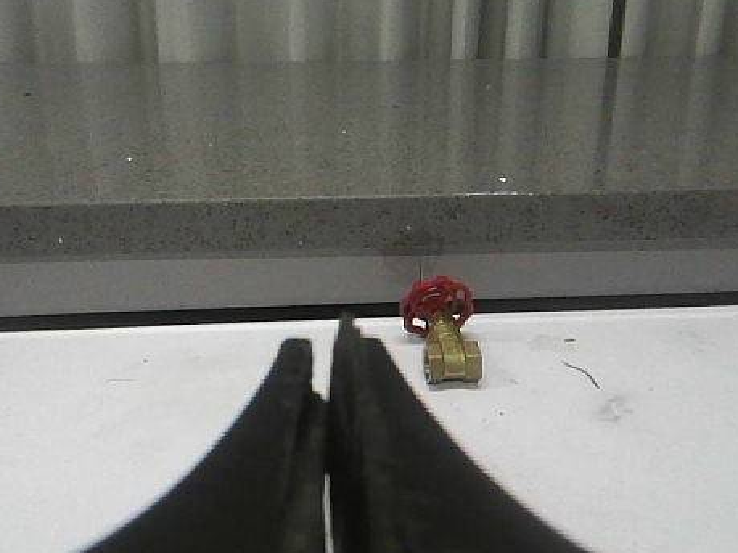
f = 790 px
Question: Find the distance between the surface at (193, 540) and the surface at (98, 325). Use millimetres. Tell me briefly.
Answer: Approximately 542 millimetres.

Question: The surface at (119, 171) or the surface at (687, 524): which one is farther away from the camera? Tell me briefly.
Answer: It would be the surface at (119, 171).

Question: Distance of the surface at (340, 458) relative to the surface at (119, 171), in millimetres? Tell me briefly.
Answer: Approximately 561 millimetres.

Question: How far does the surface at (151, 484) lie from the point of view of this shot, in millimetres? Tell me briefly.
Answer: 416 millimetres.

